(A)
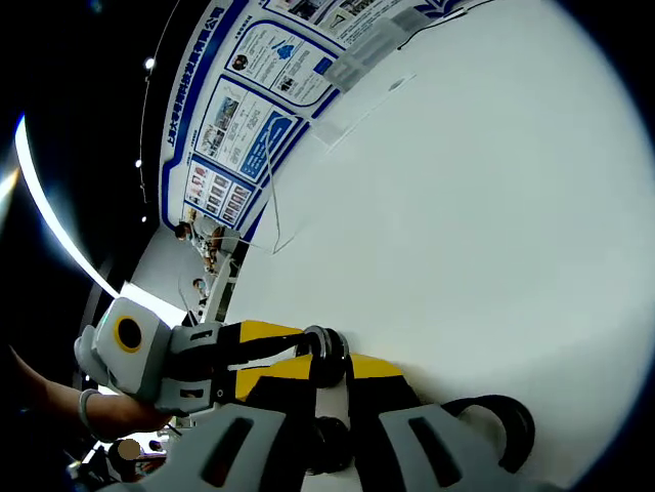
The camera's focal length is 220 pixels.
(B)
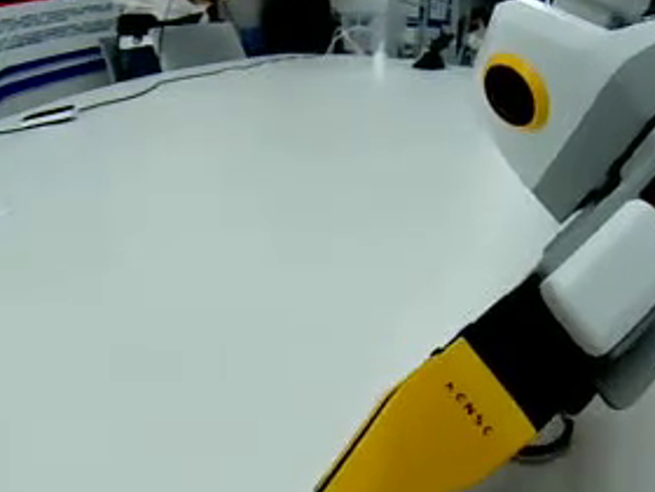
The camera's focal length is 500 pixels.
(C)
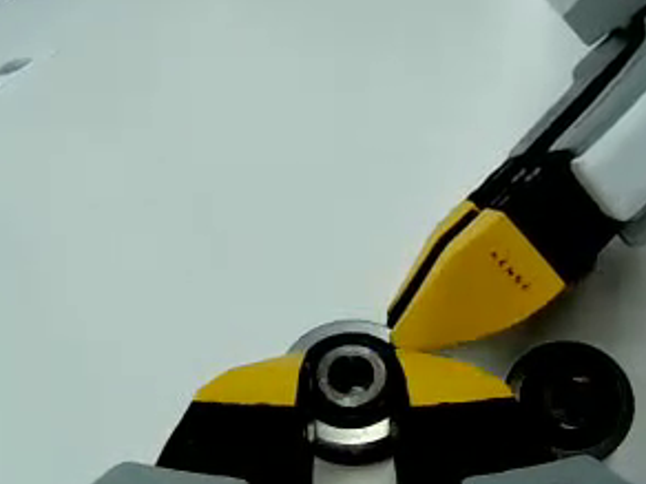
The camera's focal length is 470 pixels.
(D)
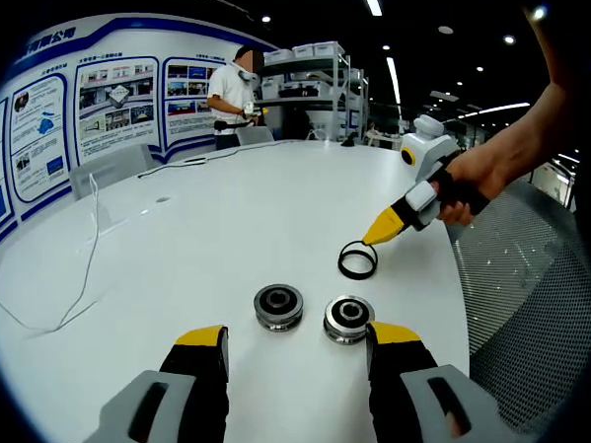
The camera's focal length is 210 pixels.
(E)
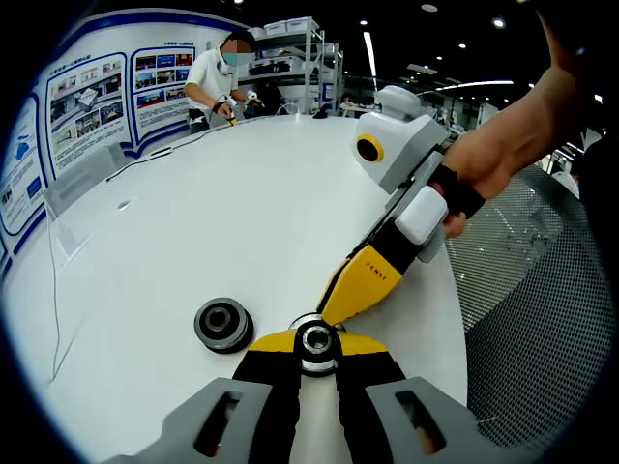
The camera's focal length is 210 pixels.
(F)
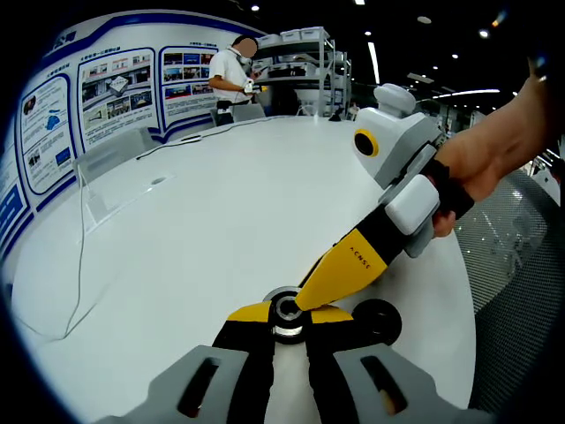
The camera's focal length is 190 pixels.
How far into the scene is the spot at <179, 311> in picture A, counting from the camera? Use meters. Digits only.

3.386

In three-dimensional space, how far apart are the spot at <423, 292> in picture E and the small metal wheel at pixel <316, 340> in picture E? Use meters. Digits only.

0.112

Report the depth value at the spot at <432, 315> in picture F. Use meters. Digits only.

0.116

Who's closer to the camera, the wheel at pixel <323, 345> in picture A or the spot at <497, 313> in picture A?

spot at <497, 313> in picture A

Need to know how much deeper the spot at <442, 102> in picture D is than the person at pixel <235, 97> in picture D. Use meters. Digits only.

2.536

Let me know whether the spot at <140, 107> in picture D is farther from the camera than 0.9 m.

yes

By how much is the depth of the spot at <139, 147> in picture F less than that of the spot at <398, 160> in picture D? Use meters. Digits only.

0.252

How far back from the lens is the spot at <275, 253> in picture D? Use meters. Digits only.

0.260

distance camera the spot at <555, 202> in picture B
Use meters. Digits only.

0.165

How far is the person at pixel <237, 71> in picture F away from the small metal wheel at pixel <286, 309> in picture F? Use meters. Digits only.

1.762

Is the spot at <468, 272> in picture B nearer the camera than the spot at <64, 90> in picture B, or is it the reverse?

spot at <468, 272> in picture B

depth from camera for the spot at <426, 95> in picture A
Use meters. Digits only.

0.193

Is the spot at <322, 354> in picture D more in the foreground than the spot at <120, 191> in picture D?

yes

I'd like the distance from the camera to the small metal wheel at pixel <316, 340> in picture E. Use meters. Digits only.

0.122

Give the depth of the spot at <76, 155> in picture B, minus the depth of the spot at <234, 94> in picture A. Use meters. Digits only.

-1.078

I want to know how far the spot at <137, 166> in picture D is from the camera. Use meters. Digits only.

0.809

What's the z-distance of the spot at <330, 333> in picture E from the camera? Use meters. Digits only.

0.121

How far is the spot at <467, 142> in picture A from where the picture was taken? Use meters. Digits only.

0.118

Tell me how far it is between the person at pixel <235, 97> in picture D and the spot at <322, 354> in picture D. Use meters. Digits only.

1.788

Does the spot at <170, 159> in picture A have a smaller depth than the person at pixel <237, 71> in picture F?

no

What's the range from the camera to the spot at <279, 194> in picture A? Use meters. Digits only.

0.700

